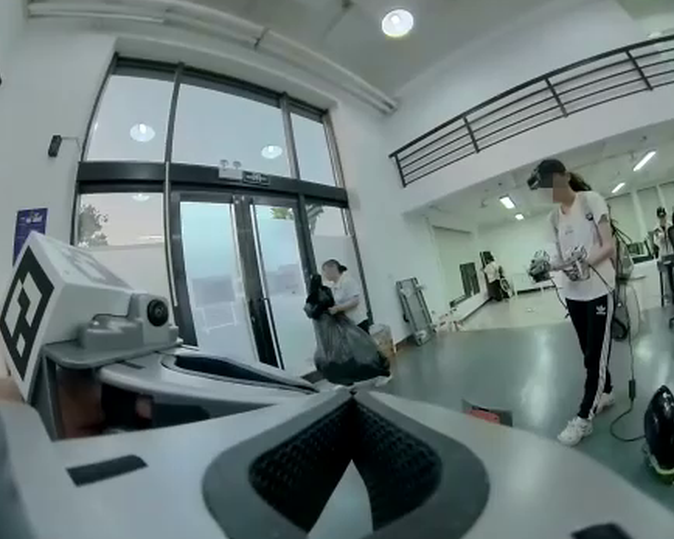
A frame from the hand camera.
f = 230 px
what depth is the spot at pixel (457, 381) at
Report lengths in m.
Approx. 2.013 m.
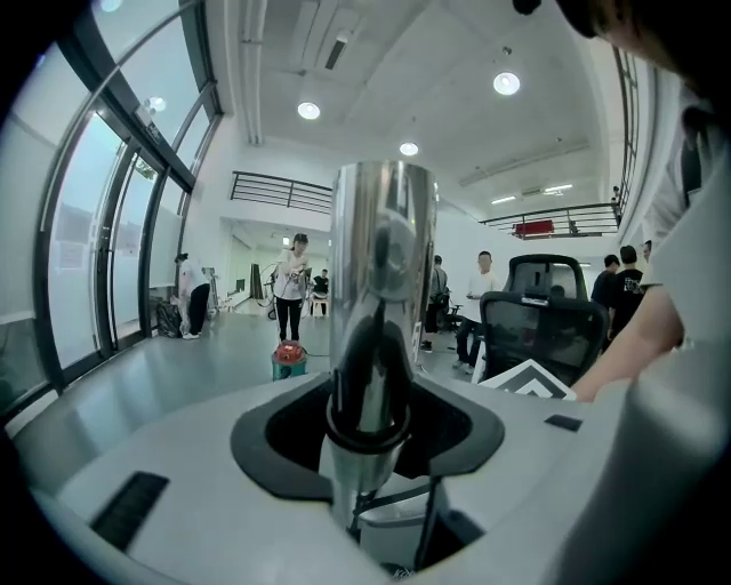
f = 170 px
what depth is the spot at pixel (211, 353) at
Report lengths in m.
Approx. 1.743 m.
